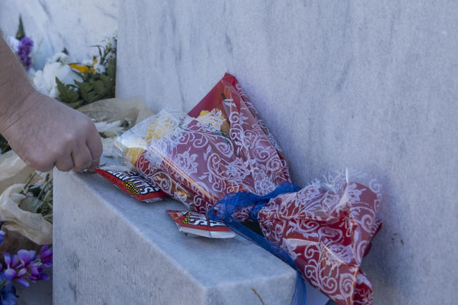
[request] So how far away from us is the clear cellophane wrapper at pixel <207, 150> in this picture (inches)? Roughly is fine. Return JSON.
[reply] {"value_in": 40}
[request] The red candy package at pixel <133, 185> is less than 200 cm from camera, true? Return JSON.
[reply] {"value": true}
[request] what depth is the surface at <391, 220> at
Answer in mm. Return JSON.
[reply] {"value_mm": 901}
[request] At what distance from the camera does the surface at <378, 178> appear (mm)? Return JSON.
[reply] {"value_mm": 913}
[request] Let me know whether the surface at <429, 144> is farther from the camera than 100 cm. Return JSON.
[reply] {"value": false}
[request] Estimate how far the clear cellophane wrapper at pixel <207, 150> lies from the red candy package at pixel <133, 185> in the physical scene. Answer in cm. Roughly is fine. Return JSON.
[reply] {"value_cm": 8}
